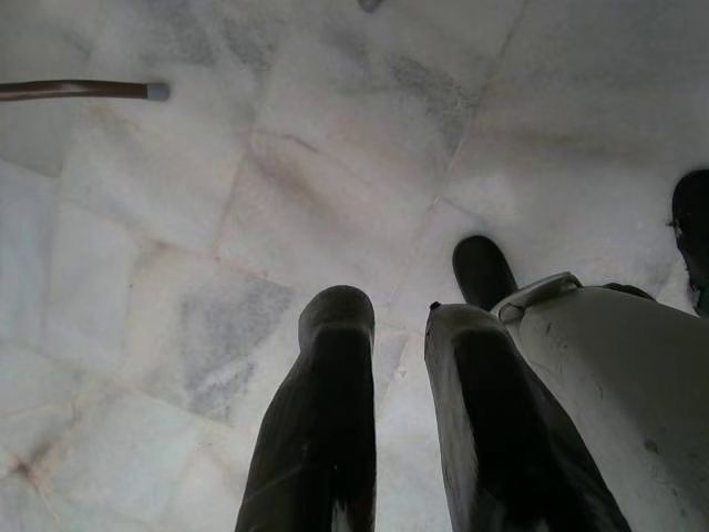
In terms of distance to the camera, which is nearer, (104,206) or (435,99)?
(435,99)

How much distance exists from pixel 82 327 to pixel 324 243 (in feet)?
1.452

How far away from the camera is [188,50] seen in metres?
0.663

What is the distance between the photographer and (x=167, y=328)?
72.8cm

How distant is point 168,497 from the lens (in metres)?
0.773

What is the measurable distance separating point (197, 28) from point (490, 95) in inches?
17.03

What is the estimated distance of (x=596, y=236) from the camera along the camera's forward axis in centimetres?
61.2

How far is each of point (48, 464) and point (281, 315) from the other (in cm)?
52.9

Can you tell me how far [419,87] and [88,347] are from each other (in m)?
0.676

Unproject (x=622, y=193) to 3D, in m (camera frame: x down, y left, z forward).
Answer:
(-0.096, -0.354, 0.601)

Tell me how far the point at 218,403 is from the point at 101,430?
0.230 m

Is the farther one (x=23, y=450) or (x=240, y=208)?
(x=23, y=450)

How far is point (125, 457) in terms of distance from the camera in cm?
77.5

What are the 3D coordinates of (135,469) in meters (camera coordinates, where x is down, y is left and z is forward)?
(0.352, 0.383, 0.776)

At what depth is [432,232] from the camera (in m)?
0.644

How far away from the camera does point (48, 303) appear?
76.1 cm

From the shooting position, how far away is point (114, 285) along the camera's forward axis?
0.734m

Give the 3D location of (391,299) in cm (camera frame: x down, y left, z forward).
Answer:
(5.0, -4.9, 66.3)

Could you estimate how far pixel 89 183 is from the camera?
0.718m

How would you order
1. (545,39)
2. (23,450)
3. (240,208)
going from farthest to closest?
(23,450), (240,208), (545,39)

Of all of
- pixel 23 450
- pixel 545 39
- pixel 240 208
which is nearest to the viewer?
pixel 545 39

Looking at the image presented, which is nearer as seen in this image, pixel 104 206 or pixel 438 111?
pixel 438 111
